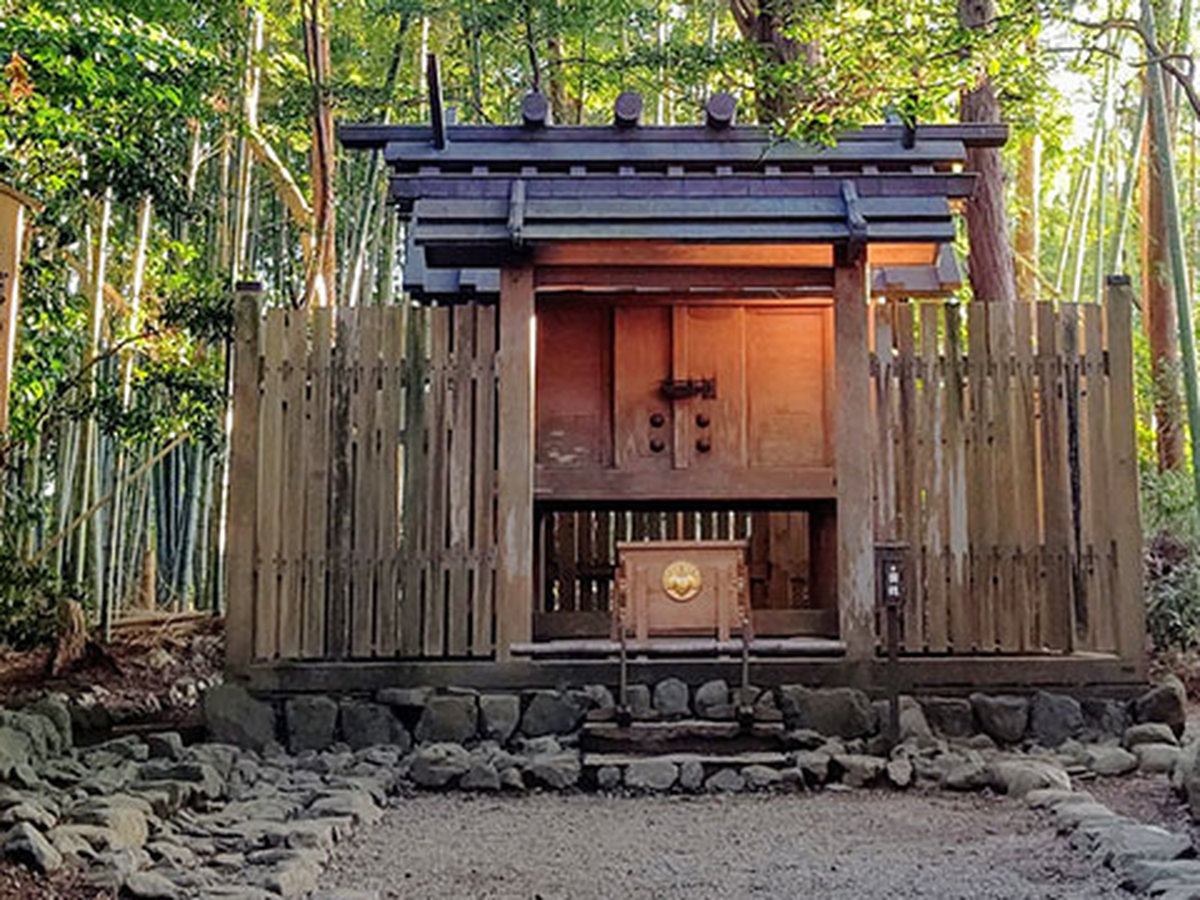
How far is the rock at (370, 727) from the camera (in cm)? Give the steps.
Edges: (339, 732), (408, 733)
True span ~ 32.7 cm
Apparent span = sqrt((408 - 339)**2 + (733 - 732)**2) = 69 px
Focal length ~ 1580 px
Distance = focal length * true span / apparent span = 1580 * 32.7 / 69 = 748.8 cm
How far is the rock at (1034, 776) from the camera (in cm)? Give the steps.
Edges: (987, 777), (1070, 777)
True span ~ 34.4 cm
Apparent span = 1070 - 987 = 83 px
Distance = focal length * true span / apparent span = 1580 * 34.4 / 83 = 654.8 cm
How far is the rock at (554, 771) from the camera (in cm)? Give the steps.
Edges: (521, 772), (581, 768)
True span ~ 26.5 cm
Apparent span = sqrt((581 - 521)**2 + (772 - 768)**2) = 60 px
Distance = focal length * true span / apparent span = 1580 * 26.5 / 60 = 697.8 cm
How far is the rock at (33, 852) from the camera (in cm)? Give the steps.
Edges: (6, 832), (65, 868)
True span ~ 20.5 cm
Apparent span = sqrt((65 - 6)**2 + (868 - 832)**2) = 69 px
Distance = focal length * true span / apparent span = 1580 * 20.5 / 69 = 469.4 cm
